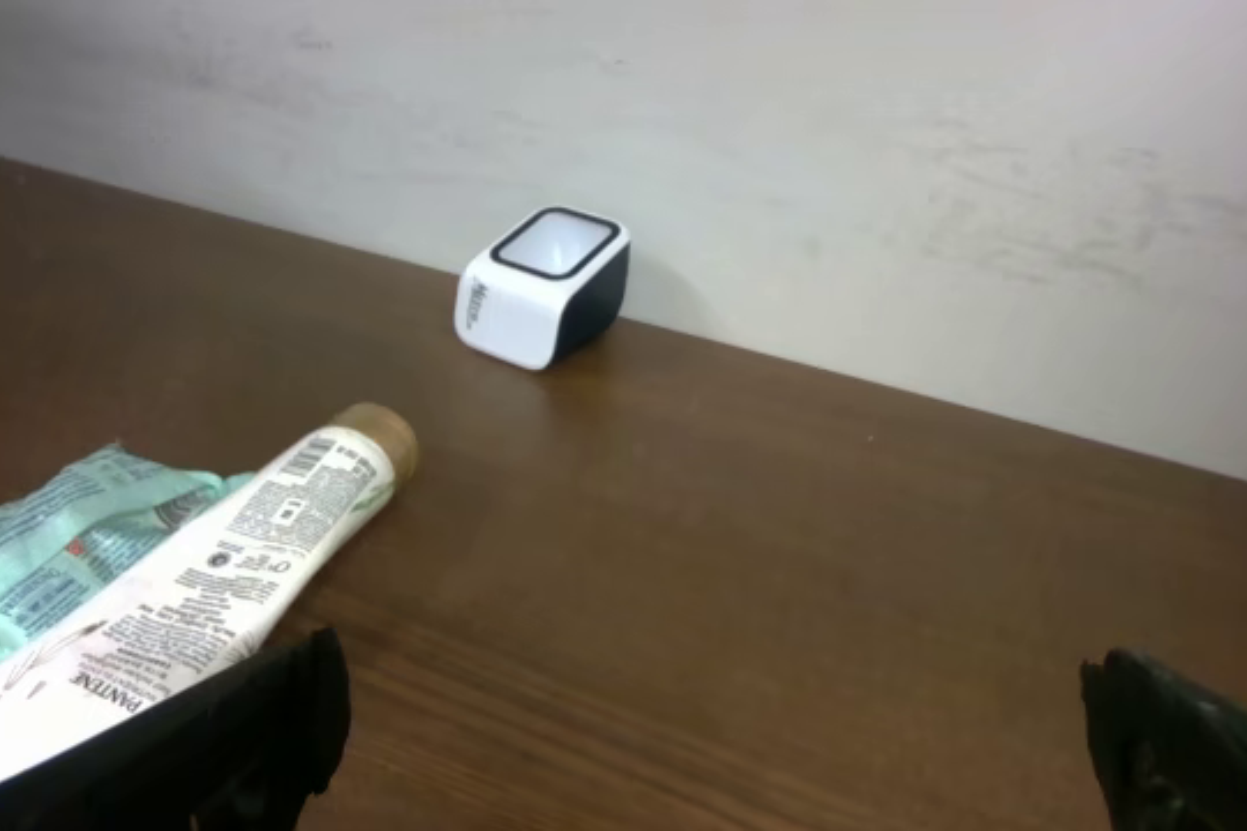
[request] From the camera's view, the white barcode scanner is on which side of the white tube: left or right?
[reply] right
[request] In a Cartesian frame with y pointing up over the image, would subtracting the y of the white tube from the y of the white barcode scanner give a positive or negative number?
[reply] positive
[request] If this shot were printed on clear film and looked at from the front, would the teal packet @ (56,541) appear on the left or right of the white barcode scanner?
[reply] left
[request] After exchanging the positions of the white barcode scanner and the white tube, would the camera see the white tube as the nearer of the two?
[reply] no
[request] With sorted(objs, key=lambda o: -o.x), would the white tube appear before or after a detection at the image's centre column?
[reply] after
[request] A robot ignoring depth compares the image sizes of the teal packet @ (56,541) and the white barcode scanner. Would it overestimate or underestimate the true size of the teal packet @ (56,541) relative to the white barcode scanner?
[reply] overestimate
